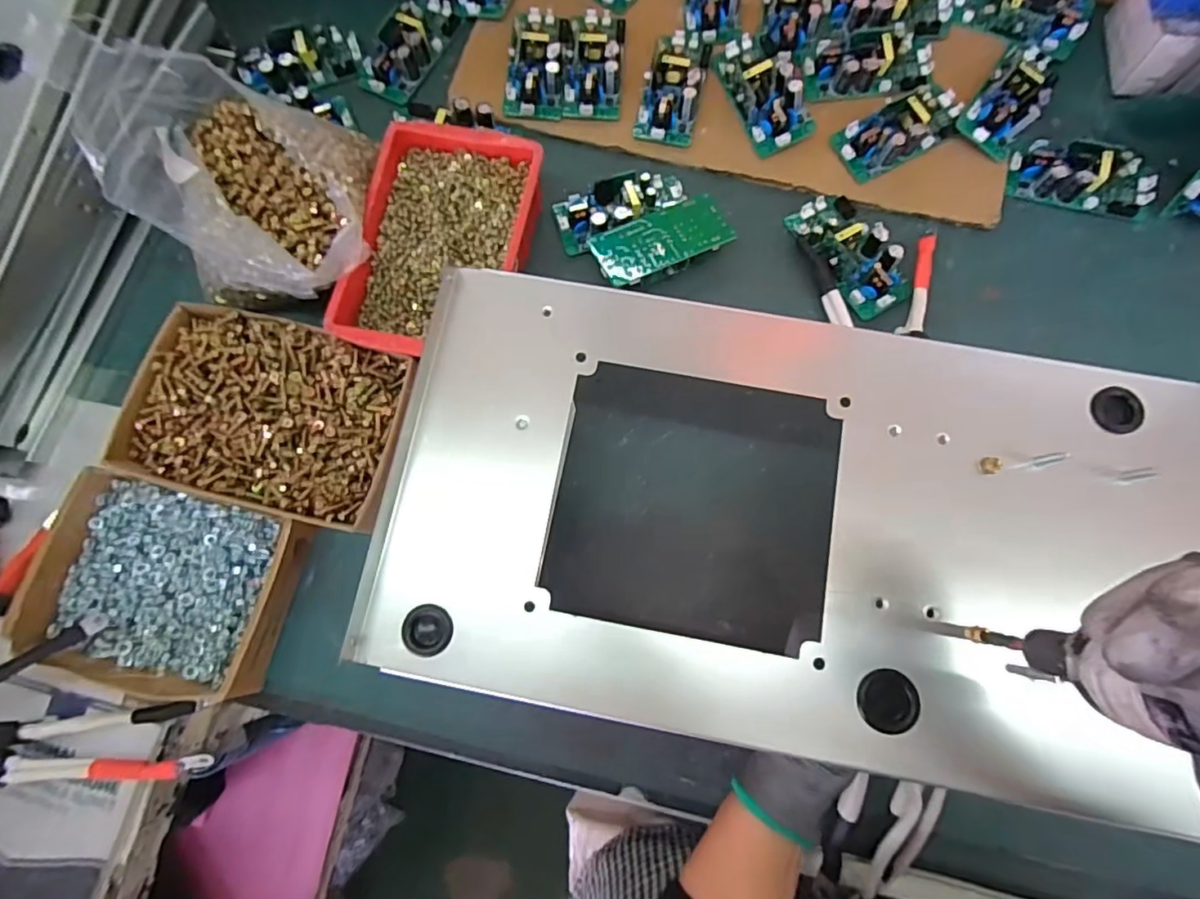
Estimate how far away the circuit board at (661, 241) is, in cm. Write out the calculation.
Endpoints: (599, 269), (725, 217)
Actual span: about 11.7 cm
Apparent span = sqrt((725 - 599)^2 + (269 - 217)^2) = 136 px
Focal length: about 560 px
Distance = focal length * actual span / apparent span = 560 * 11.7 / 136 = 48.2 cm
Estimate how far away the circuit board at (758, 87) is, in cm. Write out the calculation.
Endpoints: (740, 34), (795, 145)
Actual span: about 11.2 cm
Apparent span = sqrt((795 - 740)^2 + (145 - 34)^2) = 124 px
Distance = focal length * actual span / apparent span = 560 * 11.2 / 124 = 50.6 cm
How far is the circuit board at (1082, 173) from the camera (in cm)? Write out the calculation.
Endpoints: (1009, 162), (1159, 187)
Actual span: about 13.3 cm
Apparent span = sqrt((1159 - 1009)^2 + (187 - 162)^2) = 152 px
Distance = focal length * actual span / apparent span = 560 * 13.3 / 152 = 49.0 cm
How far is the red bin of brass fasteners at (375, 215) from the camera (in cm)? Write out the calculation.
Endpoints: (479, 130), (403, 356)
Actual span: about 20.1 cm
Apparent span = sqrt((479 - 403)^2 + (356 - 130)^2) = 238 px
Distance = focal length * actual span / apparent span = 560 * 20.1 / 238 = 47.3 cm
